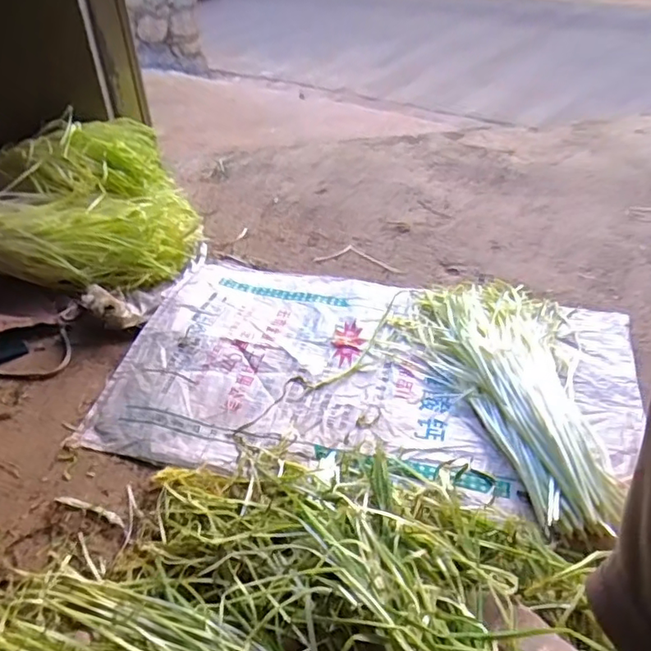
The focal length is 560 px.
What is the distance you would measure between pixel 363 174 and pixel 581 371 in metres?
0.90

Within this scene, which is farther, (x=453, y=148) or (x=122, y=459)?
(x=453, y=148)

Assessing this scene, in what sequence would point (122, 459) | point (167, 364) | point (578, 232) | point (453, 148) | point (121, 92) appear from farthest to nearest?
point (453, 148), point (121, 92), point (578, 232), point (167, 364), point (122, 459)

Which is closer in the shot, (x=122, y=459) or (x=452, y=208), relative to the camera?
(x=122, y=459)

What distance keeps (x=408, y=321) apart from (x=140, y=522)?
1.954ft

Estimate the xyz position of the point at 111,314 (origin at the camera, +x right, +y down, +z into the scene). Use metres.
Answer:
(-0.399, -0.019, 1.043)

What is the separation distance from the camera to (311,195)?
1.54m

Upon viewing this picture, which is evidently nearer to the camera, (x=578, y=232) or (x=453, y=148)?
(x=578, y=232)

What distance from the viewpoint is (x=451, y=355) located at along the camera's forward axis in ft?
3.22

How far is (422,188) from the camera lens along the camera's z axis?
1.57 m

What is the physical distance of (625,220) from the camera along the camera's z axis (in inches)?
54.92

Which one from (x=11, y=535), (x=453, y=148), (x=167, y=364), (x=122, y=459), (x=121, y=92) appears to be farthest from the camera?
(x=453, y=148)

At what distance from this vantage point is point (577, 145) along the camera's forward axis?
5.835 ft

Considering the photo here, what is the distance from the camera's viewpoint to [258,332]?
1.05 metres

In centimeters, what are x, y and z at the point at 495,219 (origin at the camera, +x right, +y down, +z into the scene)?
(42.8, -26.3, 143.9)

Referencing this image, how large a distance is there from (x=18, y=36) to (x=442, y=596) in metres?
1.47

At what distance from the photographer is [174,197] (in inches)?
56.21

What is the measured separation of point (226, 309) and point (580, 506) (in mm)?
709

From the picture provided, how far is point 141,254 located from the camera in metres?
1.16

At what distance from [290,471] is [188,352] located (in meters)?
0.32

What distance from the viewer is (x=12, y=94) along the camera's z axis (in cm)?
143.3

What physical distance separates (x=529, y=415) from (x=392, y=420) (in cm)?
20.5

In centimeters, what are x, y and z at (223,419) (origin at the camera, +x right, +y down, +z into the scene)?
(-16.3, 15.2, 88.3)
